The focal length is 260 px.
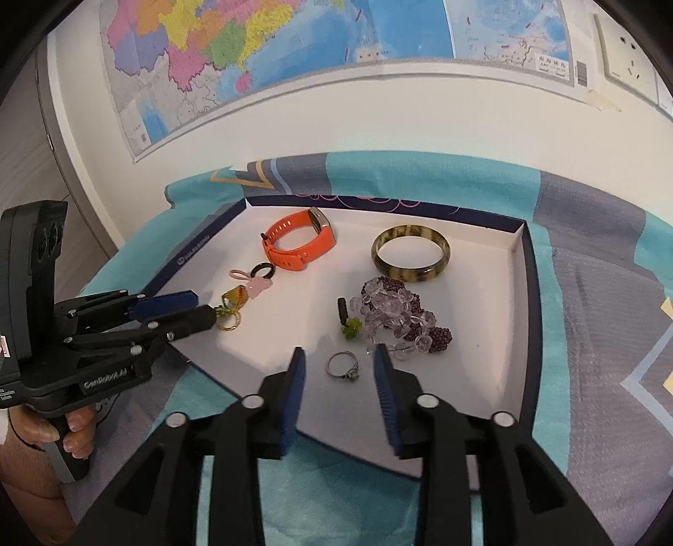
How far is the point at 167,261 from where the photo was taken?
28.1 cm

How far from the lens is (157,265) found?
11.27 inches

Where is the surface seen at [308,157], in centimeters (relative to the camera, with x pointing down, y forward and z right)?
(-17.5, 30.5, -3.9)

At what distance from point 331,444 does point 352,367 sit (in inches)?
1.79

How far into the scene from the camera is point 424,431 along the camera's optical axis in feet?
0.216

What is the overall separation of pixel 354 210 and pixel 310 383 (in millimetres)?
158

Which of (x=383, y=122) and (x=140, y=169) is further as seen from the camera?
(x=140, y=169)

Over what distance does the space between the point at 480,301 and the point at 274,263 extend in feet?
0.538

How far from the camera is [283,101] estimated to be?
0.883ft

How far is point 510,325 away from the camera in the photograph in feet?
0.446

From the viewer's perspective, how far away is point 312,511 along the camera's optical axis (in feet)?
0.295

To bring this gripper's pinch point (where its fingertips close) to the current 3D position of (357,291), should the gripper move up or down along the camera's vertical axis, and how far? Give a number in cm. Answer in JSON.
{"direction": "up", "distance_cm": 3.6}

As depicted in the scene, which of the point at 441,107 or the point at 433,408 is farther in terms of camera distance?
the point at 441,107

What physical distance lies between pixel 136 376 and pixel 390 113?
32.1 cm

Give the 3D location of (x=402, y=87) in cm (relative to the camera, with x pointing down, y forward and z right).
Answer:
(-21.7, 20.7, 6.9)

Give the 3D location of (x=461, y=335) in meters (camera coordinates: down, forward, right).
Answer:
(0.027, 0.141, 0.074)

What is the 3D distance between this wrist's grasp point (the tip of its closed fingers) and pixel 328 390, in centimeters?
2.1

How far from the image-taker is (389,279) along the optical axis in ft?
0.589

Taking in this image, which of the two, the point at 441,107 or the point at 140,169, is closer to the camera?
the point at 441,107

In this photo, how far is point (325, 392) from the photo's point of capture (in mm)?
135

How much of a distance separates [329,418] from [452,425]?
7.7 cm

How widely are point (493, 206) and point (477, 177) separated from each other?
0.126 feet

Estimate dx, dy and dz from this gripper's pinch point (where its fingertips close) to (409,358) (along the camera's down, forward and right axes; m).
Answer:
(0.002, 0.010, 0.039)

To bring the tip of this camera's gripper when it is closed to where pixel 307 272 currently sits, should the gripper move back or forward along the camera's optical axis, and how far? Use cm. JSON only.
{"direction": "forward", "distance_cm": 7.6}

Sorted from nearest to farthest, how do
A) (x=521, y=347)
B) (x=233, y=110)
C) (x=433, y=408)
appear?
(x=433, y=408), (x=521, y=347), (x=233, y=110)

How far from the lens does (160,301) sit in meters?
0.162

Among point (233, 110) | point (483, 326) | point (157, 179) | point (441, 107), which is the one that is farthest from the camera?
point (157, 179)
